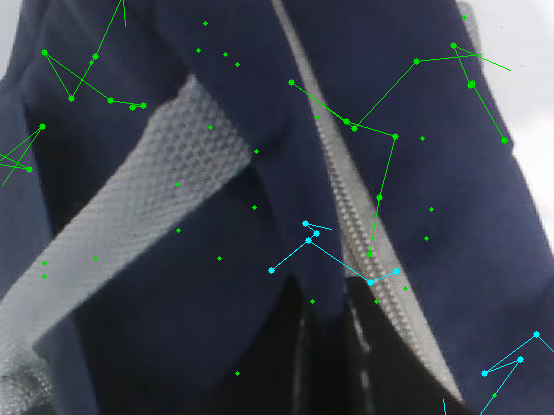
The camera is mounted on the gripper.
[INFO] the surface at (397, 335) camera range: 9 centimeters.
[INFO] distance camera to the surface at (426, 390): 8 centimeters.
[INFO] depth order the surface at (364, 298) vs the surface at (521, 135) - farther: The surface at (521, 135).
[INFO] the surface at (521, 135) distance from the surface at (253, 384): 41 centimeters.
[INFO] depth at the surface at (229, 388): 8 centimeters.
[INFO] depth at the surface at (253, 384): 8 centimeters.
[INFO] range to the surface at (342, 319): 10 centimeters.
